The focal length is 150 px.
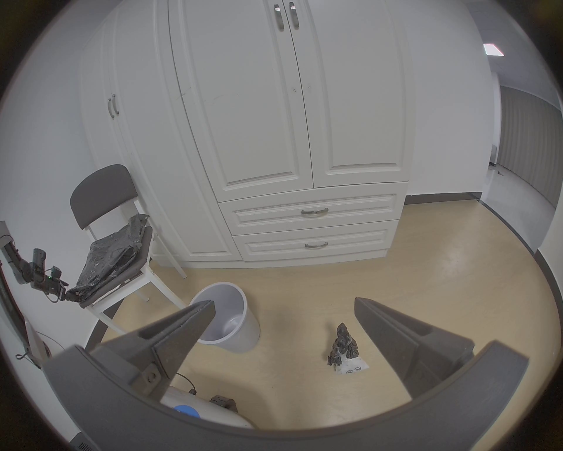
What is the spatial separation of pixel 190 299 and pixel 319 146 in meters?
0.983

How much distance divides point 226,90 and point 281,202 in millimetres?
442

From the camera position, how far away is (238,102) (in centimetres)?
39.1

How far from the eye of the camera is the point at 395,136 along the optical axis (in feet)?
1.324

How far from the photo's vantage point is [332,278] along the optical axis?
0.722 metres

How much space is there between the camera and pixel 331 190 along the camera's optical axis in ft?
1.797

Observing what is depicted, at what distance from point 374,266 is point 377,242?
14.0 centimetres

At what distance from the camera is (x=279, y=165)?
0.511m

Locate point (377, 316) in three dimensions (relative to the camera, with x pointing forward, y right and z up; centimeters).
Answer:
(6.5, 5.2, -4.8)

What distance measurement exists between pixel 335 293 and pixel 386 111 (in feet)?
2.483

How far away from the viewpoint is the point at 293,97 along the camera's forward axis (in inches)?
14.87

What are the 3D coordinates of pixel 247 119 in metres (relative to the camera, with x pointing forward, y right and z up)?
(0.423, -0.111, 0.344)

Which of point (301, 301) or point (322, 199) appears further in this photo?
point (301, 301)

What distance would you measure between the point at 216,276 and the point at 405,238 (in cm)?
122.7

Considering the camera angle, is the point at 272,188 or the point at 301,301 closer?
the point at 272,188

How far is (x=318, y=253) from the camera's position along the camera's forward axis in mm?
748

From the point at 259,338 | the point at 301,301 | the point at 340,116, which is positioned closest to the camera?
the point at 340,116

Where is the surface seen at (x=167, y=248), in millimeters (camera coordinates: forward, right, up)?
(835, -740, -148)

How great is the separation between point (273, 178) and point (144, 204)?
2.379ft

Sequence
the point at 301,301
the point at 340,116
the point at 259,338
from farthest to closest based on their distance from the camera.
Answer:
the point at 301,301 → the point at 259,338 → the point at 340,116

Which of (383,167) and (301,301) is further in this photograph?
(301,301)

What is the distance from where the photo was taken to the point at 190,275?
0.889 m

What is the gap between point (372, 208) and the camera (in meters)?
0.577
